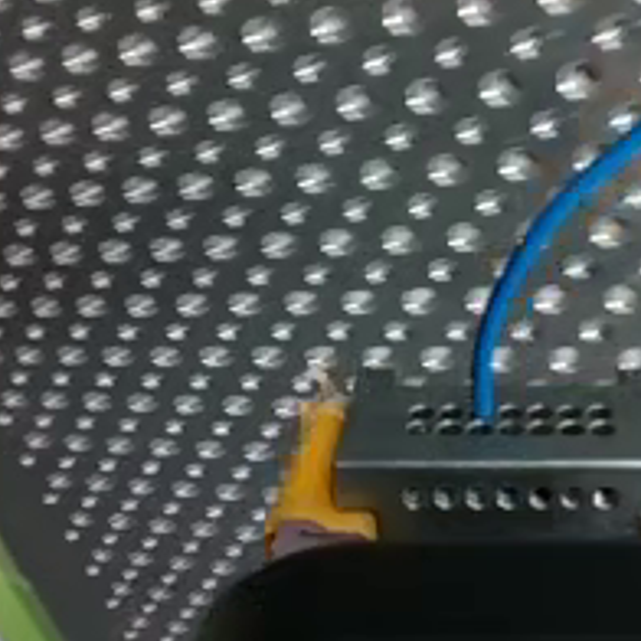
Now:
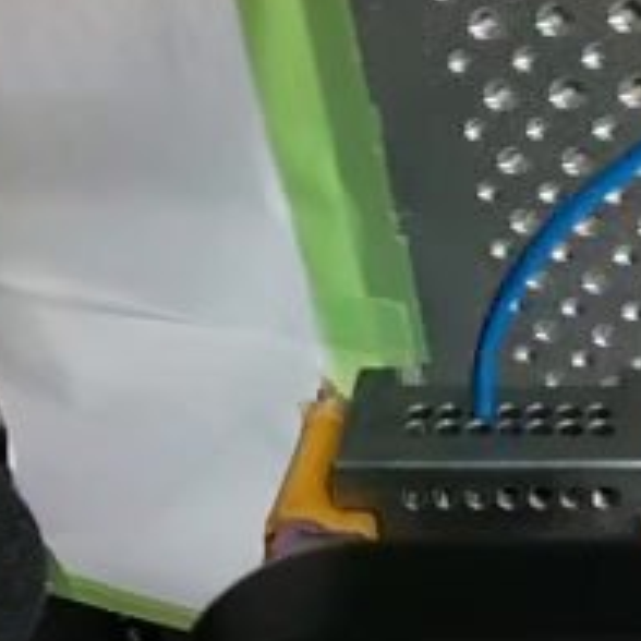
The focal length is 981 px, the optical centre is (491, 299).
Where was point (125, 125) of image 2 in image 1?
out of view
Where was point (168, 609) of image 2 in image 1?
out of view
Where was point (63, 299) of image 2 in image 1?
out of view
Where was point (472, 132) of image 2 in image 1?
out of view
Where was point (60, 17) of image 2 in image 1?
out of view
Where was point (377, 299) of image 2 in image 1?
out of view
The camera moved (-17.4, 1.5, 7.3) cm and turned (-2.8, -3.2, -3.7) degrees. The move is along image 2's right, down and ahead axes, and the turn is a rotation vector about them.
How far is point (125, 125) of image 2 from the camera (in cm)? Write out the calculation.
Match in image 1: out of view, so can't triangulate
Depth by eye ≈ 35.3 cm
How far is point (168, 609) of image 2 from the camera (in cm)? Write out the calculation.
Match in image 1: out of view, so can't triangulate
Depth by eye ≈ 54.7 cm
